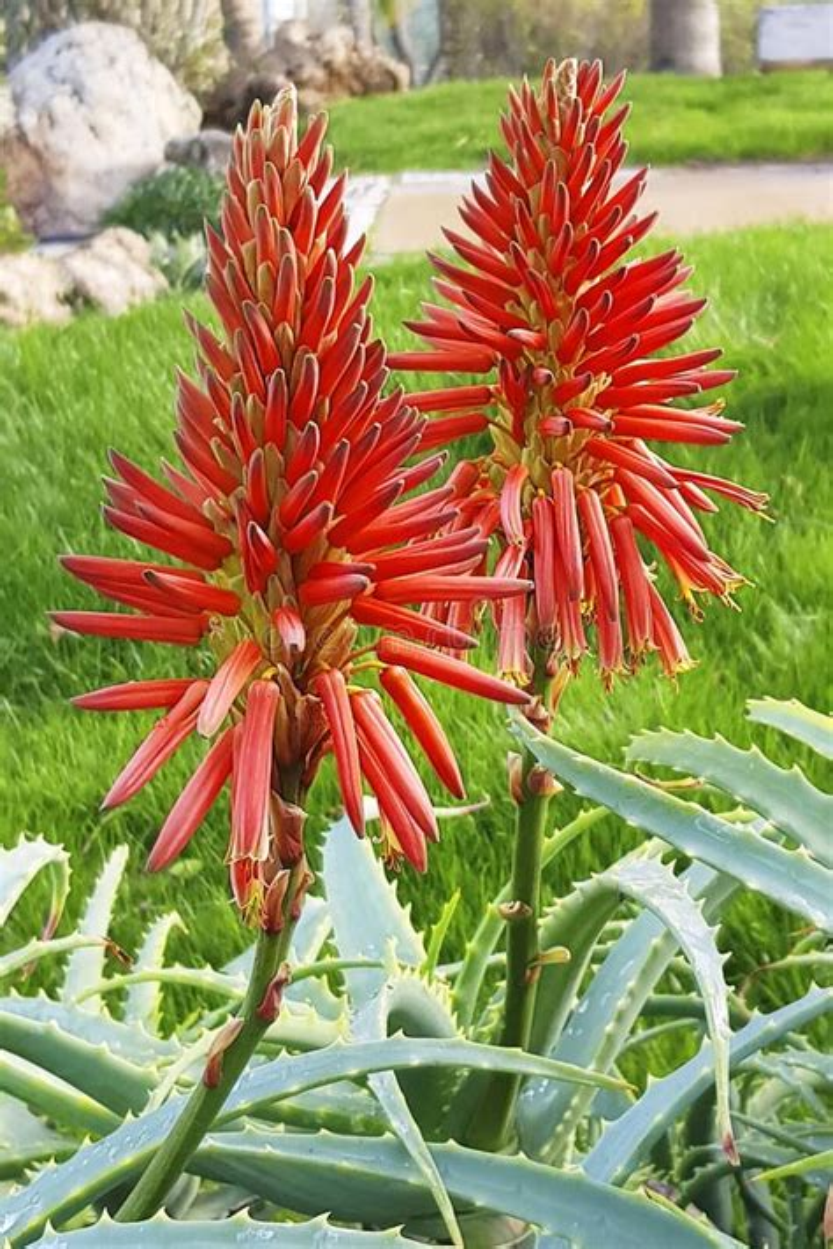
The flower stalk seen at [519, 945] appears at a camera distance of 718 mm.
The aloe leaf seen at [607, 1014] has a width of 36 mm.
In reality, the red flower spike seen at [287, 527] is 165 mm wide.
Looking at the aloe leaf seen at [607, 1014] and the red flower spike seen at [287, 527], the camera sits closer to the red flower spike.
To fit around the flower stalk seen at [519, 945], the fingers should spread 11 mm.
